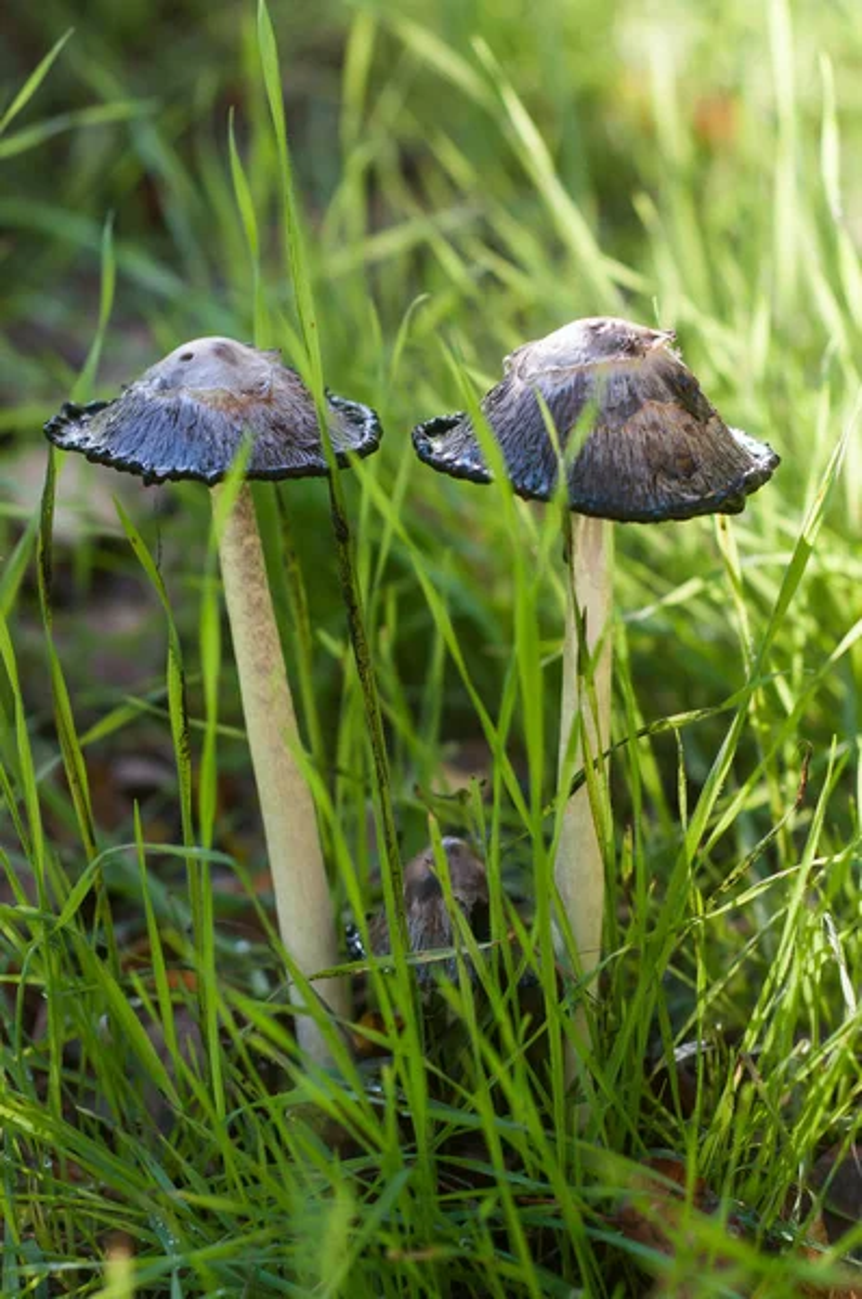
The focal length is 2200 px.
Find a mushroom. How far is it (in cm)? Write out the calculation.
Pixel: (202, 449)
Opposite edges: (196, 338), (325, 1059)
Apparent size = √((325 - 196)² + (1059 - 338)²) = 732 px
Physical size ≈ 12.9 cm
Distance = focal length × physical size / apparent size = 2200 × 12.9 / 732 = 38.8 cm
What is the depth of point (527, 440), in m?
0.366
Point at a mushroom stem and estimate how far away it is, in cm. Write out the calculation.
Pixel: (278, 769)
Opposite edges: (217, 488), (330, 1059)
Apparent size = √((330 - 217)² + (1059 - 488)²) = 582 px
Physical size ≈ 11.0 cm
Distance = focal length × physical size / apparent size = 2200 × 11.0 / 582 = 41.6 cm
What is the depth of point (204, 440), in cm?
37.3
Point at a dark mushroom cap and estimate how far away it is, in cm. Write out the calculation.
Pixel: (605, 429)
Opposite edges: (419, 425), (778, 460)
Apparent size = √((778 - 419)² + (460 - 425)²) = 361 px
Physical size ≈ 6.0 cm
Distance = focal length × physical size / apparent size = 2200 × 6.0 / 361 = 36.6 cm
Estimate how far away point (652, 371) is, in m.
0.371
